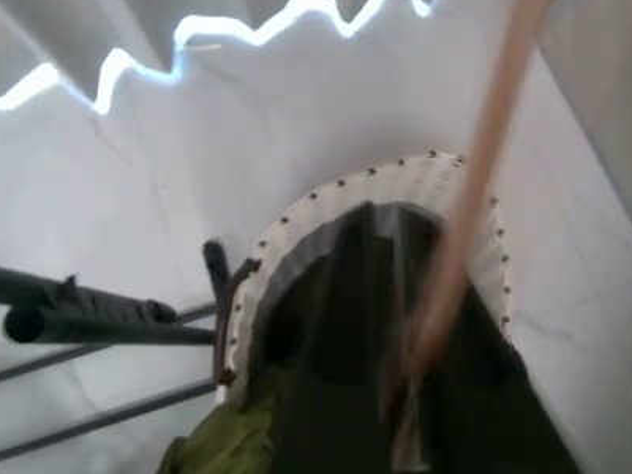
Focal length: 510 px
The range from the camera to the surface at (379, 41) is 115.5 centimetres.
In camera coordinates, the surface at (493, 38) has a depth of 115.0 centimetres.
The surface at (531, 335) lies at roughly 101.9 centimetres from the camera.
The surface at (76, 204) appears at a camera distance of 109.3 centimetres.
distance from the surface at (531, 335) to the surface at (571, 195) is roughly 31.9 centimetres
The depth of the surface at (571, 195) is 107.6 centimetres.
The surface at (367, 87) lies at roughly 113.5 centimetres from the camera.
From where the picture was taken, the surface at (414, 95) is about 112.9 centimetres away.
